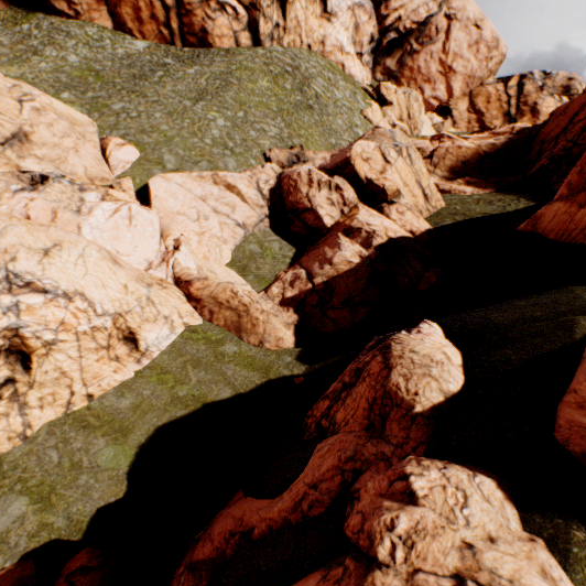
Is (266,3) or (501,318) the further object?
(266,3)

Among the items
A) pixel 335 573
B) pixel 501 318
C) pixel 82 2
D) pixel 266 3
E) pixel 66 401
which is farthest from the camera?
pixel 266 3

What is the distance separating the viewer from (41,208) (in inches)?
661

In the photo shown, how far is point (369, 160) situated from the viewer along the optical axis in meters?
27.6

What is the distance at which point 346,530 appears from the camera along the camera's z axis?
219 inches

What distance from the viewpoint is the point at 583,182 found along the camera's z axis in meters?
19.0

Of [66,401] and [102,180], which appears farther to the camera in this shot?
[102,180]

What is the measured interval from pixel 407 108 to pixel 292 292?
44.5 metres

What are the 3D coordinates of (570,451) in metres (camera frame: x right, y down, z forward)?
(4.70, 2.70, 5.84)

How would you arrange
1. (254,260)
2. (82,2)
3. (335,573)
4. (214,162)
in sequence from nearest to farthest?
(335,573) < (254,260) < (214,162) < (82,2)

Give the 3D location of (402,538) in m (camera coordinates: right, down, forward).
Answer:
(1.54, 3.47, 4.76)

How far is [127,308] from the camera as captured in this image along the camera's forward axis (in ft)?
53.2

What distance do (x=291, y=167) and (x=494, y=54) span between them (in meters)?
53.8

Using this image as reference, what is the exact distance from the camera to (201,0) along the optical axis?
39718 mm

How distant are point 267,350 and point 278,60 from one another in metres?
39.0

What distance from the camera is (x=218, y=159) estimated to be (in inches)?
1157

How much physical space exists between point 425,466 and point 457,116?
2727 inches

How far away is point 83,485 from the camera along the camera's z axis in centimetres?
1236

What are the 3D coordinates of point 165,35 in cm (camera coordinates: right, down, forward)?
(-1420, -2842, 4117)

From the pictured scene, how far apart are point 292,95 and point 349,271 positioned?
28.2m

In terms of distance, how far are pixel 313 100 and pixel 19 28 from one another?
1212 inches

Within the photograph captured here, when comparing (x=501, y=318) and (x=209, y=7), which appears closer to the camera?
(x=501, y=318)

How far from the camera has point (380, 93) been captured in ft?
173
